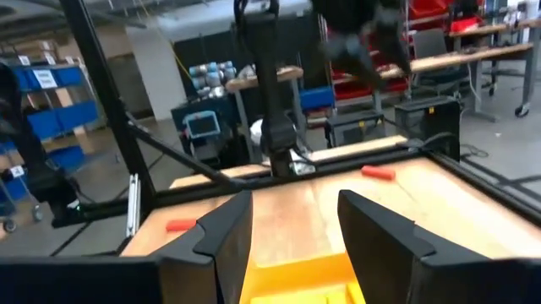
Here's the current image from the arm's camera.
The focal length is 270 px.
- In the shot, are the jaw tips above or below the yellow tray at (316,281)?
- Above.
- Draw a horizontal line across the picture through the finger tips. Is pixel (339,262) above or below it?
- Below.
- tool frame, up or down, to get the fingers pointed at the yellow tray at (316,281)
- Down.
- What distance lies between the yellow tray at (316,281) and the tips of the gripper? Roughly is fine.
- 31cm.
